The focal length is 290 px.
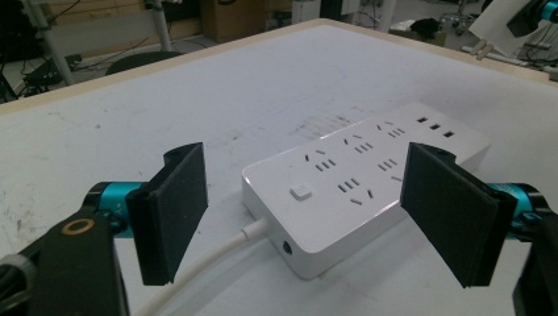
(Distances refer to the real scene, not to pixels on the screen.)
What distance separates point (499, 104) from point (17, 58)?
9.250 ft

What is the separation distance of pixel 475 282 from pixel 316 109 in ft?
0.932

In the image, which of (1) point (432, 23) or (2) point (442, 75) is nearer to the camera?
(2) point (442, 75)

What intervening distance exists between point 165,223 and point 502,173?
0.305 metres

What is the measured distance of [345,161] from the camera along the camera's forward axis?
22.4cm

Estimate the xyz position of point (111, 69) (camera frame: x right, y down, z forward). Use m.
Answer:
(-0.570, -0.302, 0.962)

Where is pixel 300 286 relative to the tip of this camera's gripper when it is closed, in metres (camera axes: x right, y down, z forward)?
(0.004, 0.072, 0.063)

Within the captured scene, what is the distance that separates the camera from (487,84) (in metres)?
0.415

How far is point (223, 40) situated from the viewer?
8.101 feet

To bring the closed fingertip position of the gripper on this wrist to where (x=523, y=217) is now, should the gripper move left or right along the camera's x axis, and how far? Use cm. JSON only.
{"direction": "right", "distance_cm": 5.2}

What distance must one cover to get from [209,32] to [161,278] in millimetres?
2723

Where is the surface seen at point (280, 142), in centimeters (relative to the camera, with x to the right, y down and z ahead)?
(0.2, -1.5, 29.1)

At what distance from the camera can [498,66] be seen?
475 mm

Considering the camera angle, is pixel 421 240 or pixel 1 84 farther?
pixel 1 84

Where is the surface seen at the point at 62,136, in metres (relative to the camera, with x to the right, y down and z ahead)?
(-0.221, -0.022, 0.289)

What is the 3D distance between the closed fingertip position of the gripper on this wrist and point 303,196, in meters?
0.080

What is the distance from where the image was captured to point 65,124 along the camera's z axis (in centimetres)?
30.5

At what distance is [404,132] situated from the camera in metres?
0.258

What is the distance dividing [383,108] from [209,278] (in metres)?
0.279

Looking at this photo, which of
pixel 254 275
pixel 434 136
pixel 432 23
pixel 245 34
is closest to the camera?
pixel 254 275

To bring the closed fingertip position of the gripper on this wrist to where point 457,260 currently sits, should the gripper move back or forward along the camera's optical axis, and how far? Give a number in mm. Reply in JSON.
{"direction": "back", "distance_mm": 35}

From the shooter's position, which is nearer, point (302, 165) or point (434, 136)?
point (302, 165)

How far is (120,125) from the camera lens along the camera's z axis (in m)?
0.307

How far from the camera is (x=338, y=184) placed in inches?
8.04

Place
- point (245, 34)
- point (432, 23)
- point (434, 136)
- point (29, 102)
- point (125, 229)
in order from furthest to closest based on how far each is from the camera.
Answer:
point (245, 34) → point (432, 23) → point (29, 102) → point (434, 136) → point (125, 229)

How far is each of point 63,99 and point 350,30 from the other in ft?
1.738

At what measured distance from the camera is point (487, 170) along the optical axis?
0.876 ft
